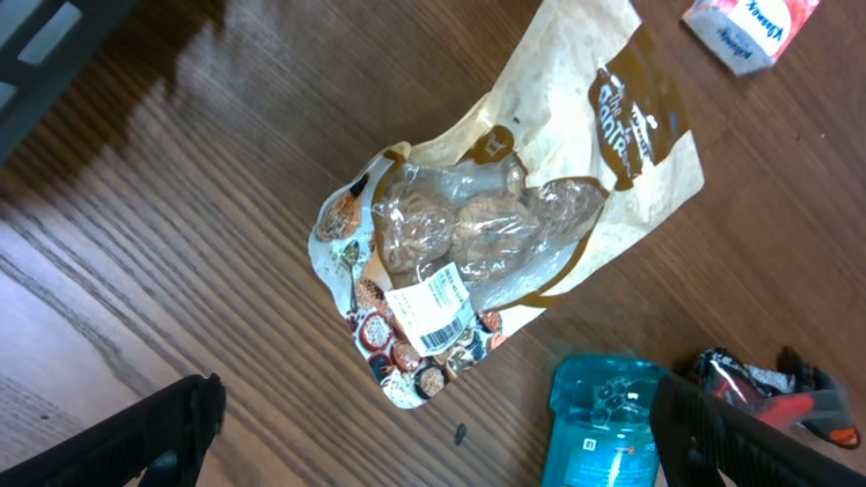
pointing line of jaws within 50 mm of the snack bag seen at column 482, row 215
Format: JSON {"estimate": true}
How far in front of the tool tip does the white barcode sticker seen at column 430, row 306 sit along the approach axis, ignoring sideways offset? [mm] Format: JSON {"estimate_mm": 113}
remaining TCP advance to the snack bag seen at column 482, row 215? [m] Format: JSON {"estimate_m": 0.126}
